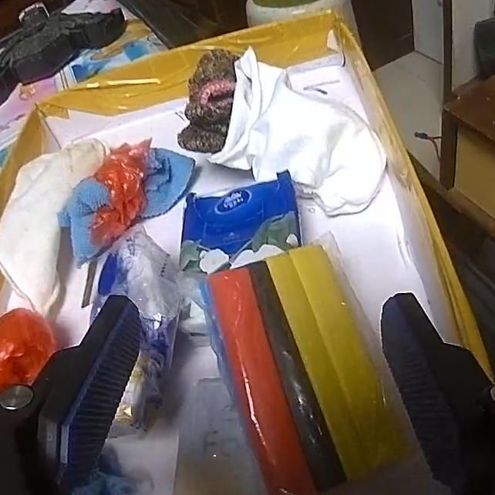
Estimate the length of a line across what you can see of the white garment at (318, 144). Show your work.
Actual size ~ 9.0 cm
Edge pixels: (232, 106), (383, 173)
Size in pixels = sqrt((383 - 232)**2 + (173 - 106)**2) = 165 px
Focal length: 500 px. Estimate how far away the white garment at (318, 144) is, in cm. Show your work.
Depth = focal length * actual size / size in pixels = 500 * 9.0 / 165 = 27.3 cm
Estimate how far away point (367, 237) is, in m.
0.231
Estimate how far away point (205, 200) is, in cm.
23.9
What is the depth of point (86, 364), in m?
0.089
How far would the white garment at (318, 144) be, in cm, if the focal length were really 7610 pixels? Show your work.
Depth = focal length * actual size / size in pixels = 7610 * 9.0 / 165 = 415.1 cm
